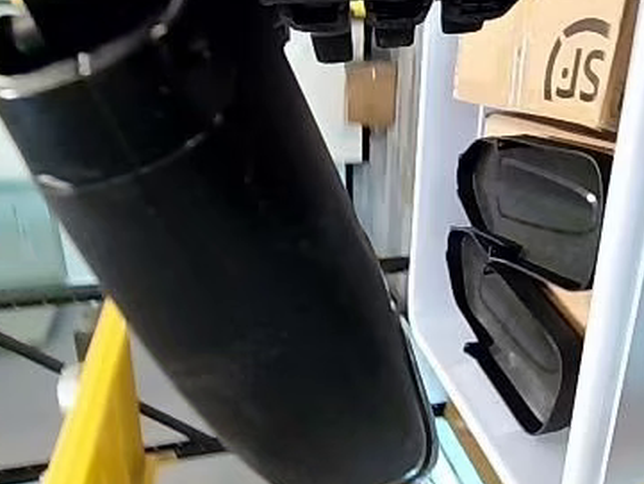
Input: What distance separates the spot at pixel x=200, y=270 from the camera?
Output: 6.5 centimetres
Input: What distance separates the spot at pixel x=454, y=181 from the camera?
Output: 71.9 centimetres
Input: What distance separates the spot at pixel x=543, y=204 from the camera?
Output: 54.1 centimetres
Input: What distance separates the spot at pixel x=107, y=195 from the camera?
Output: 6.0 centimetres
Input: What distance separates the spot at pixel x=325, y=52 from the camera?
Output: 14.8 centimetres
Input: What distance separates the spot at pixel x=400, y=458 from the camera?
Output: 8.9 centimetres
